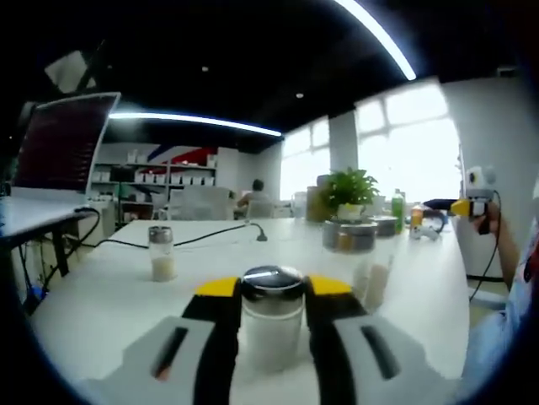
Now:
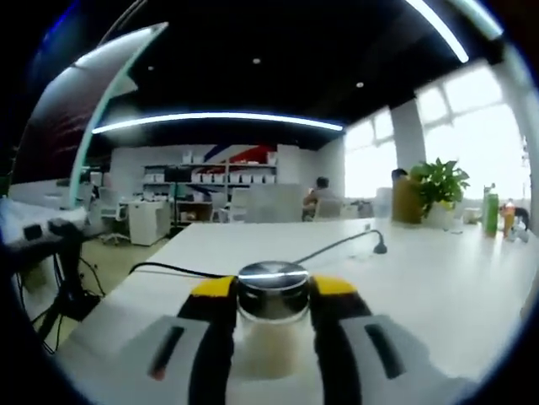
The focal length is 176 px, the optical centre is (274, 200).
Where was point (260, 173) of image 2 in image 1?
[200, 175]
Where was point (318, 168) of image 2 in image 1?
[255, 171]
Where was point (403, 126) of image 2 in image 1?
[339, 135]
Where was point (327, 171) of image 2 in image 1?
[263, 175]
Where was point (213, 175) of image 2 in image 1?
[155, 176]
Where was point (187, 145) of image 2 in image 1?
[133, 144]
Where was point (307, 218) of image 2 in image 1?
[241, 219]
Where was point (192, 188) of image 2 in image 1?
[135, 188]
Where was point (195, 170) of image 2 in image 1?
[139, 169]
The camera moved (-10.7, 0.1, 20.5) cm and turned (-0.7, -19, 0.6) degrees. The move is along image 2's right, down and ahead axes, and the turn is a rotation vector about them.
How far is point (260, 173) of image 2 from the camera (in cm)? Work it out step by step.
Same point in image 1: (200, 175)
Lens distortion: too large to triangulate
Depth by eye ≈ 505.9 cm
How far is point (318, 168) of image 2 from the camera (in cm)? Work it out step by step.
Same point in image 1: (255, 171)
Lens distortion: small
Without the rotation = (255, 171) rotated by (0.7, 19, -0.6) degrees = (314, 168)
Disparity in x = 314 - 318 = -4 px, too small to triangulate
Depth by eye ≈ 544.0 cm
